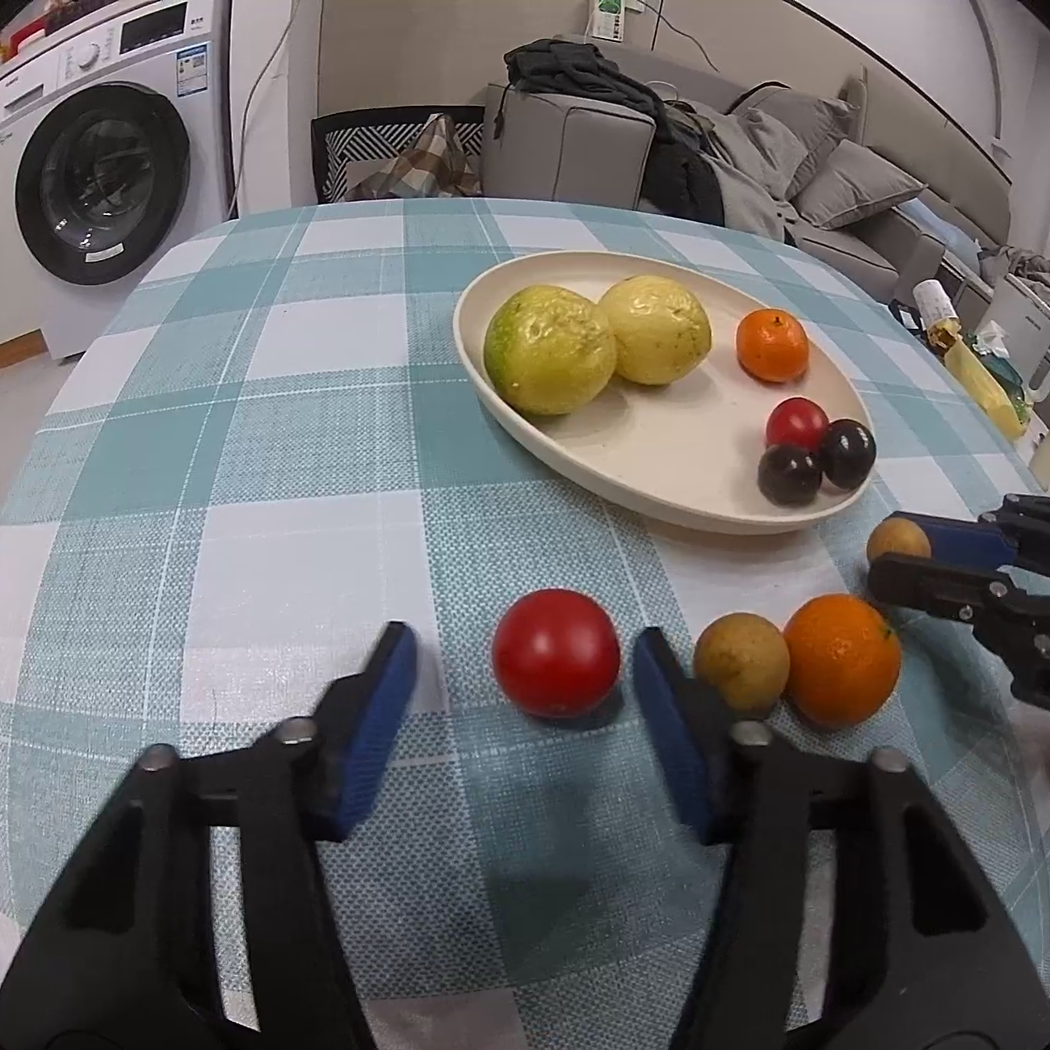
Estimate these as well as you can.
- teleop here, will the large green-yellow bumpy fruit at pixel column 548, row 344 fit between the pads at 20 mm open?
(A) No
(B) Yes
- (A)
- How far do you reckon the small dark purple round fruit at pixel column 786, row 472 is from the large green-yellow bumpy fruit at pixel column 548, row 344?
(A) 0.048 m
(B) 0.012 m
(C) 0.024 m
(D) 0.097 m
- (D)
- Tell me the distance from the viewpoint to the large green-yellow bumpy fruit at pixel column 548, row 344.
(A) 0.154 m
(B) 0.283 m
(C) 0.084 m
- (A)
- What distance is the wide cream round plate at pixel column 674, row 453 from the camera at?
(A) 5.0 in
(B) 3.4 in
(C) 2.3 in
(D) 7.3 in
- (D)
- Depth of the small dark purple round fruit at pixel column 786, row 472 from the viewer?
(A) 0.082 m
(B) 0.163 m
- (B)
